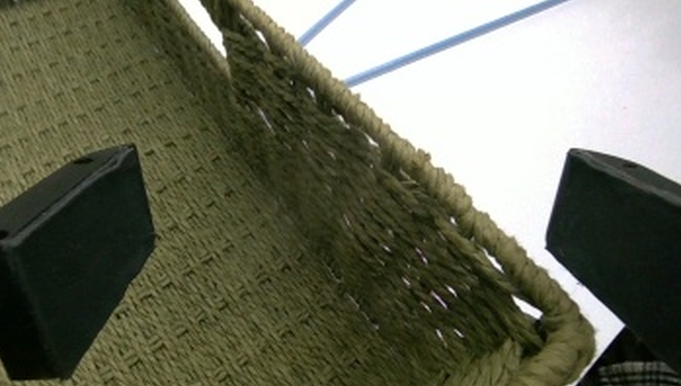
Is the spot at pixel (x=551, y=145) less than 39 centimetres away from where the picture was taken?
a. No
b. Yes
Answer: b. Yes
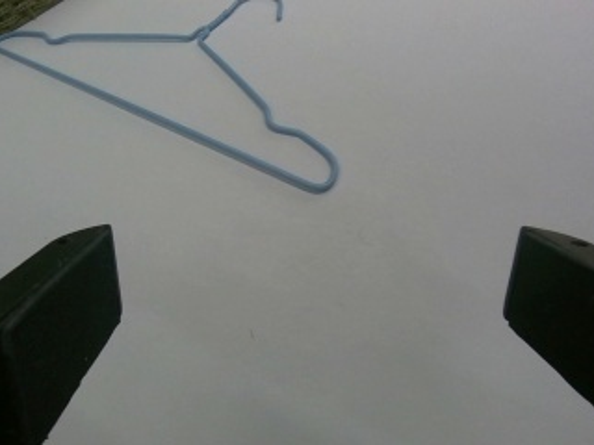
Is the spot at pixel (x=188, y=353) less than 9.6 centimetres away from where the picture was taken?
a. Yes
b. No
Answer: b. No
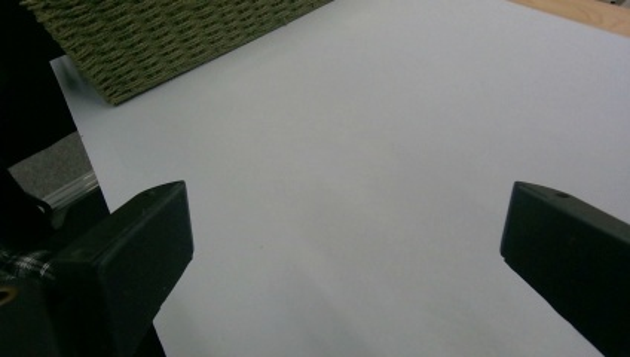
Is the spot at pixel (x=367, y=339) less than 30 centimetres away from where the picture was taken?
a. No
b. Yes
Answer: b. Yes
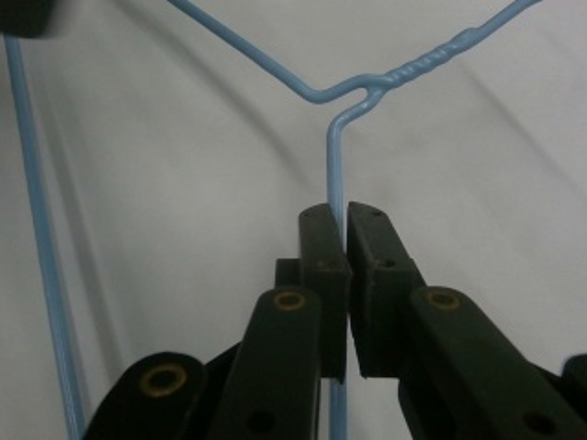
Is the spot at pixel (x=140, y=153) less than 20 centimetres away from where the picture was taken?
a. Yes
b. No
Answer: a. Yes
